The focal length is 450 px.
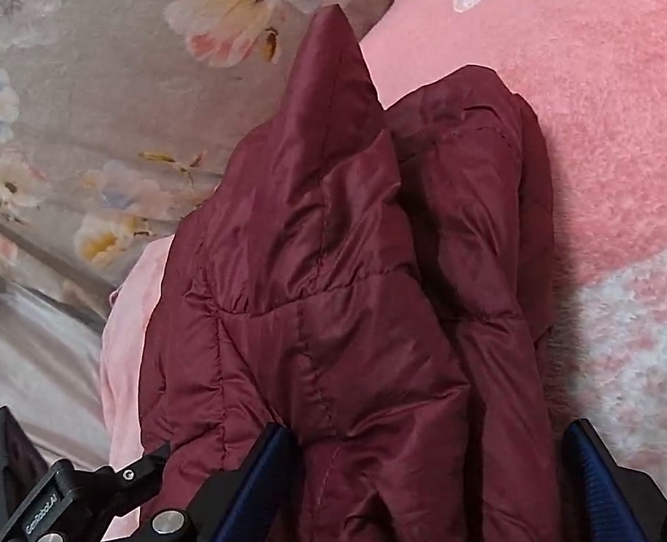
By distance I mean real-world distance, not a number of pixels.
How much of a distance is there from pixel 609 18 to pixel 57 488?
327 mm

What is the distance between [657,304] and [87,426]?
0.984m

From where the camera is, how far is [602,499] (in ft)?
0.238

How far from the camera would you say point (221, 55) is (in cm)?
60.0

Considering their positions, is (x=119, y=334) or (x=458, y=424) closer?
(x=458, y=424)

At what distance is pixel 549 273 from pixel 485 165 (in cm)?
4.0

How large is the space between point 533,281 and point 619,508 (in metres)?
0.078

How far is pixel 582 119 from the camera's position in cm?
15.8

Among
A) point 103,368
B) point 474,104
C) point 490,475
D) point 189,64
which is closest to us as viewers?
point 490,475

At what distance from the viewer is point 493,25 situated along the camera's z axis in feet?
0.917

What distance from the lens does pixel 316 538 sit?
9.7 centimetres

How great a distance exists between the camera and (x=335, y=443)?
10.8 cm

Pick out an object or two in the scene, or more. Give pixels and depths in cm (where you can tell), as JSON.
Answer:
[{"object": "jacket", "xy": [364, 336], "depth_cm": 10.6}, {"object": "floral bedding", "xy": [59, 44]}]

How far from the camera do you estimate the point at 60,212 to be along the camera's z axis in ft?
2.696

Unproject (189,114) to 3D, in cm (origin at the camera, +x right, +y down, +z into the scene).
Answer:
(-24.2, -25.5, 68.4)

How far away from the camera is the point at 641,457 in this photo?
8.3 cm

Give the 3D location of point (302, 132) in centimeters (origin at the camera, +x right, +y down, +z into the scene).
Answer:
(-1.0, -4.1, 13.0)

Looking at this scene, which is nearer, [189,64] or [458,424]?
[458,424]
